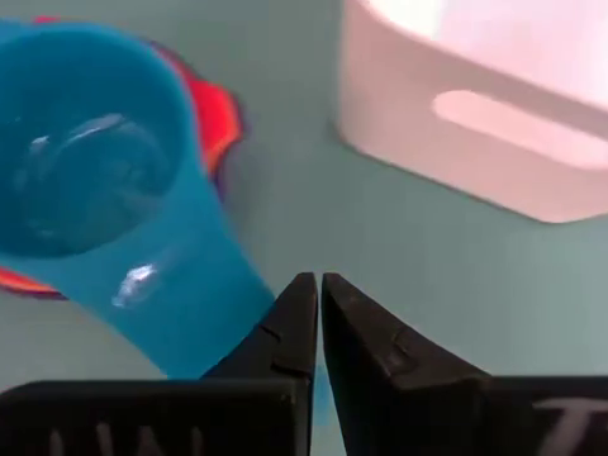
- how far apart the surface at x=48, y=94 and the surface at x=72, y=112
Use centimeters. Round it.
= 1
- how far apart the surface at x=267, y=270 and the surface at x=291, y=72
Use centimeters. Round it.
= 9
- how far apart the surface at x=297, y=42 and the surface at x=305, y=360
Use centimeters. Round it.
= 17
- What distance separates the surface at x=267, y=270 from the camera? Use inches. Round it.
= 7
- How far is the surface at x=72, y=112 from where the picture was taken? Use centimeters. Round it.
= 14
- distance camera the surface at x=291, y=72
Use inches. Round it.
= 8
